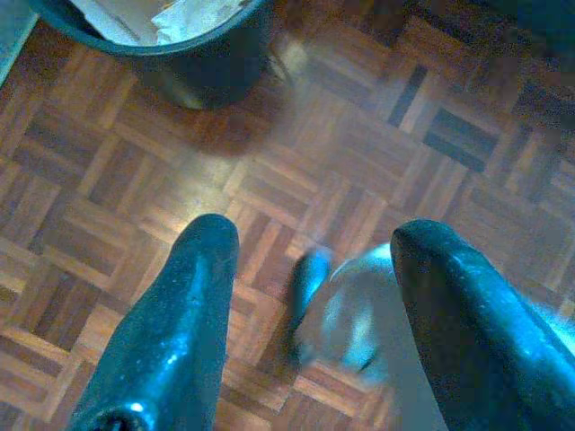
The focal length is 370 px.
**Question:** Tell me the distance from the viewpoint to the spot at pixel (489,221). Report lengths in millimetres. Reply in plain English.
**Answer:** By my estimate, the spot at pixel (489,221) is 665 millimeters from the camera.

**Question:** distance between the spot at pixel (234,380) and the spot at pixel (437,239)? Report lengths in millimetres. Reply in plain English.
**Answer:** The Euclidean distance from the spot at pixel (234,380) to the spot at pixel (437,239) measures 644 millimeters.

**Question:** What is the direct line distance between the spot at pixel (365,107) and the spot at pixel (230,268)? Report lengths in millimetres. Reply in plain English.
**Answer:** The distance separating the spot at pixel (365,107) and the spot at pixel (230,268) is roughly 635 millimeters.

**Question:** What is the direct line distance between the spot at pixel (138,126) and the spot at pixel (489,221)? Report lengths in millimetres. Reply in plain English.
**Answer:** Going straight from the spot at pixel (138,126) to the spot at pixel (489,221) covers 666 millimeters.

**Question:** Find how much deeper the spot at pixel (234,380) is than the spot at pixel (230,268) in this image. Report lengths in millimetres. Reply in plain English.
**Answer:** Depth-wise, the spot at pixel (234,380) exceeds the spot at pixel (230,268) by 556 millimeters.

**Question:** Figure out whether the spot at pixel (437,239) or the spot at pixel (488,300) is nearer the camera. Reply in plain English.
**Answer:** Between the spot at pixel (488,300) and the spot at pixel (437,239), the one closer to the camera is the spot at pixel (488,300).

